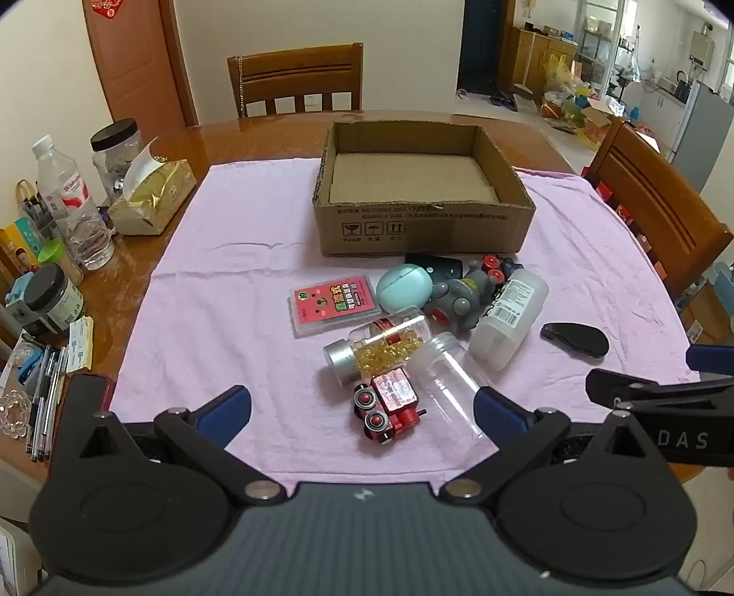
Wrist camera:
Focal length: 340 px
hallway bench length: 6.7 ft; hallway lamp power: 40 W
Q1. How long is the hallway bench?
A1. The hallway bench is 6.7 ft long.

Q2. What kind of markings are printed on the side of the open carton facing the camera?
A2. It has a row of dark square handling symbols printed on it.

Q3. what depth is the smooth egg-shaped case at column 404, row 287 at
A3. 33.8 centimeters

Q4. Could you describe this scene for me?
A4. A wooden dining table is partly covered by a pink cloth, with an open cardboard box and a cluster of toys, bottles and containers on it. More bottles, jars, pens and a tissue box sit along the left side. Wooden chairs surround the table, and a cluttered room with a fridge can be seen in the background.

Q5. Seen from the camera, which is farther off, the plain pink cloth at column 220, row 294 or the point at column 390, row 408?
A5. the plain pink cloth

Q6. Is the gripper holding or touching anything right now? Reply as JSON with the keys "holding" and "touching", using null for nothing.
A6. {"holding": null, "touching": null}

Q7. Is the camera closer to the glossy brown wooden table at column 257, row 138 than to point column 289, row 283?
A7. no

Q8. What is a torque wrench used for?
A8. It is used to tighten bolts or nuts to a specific torque.

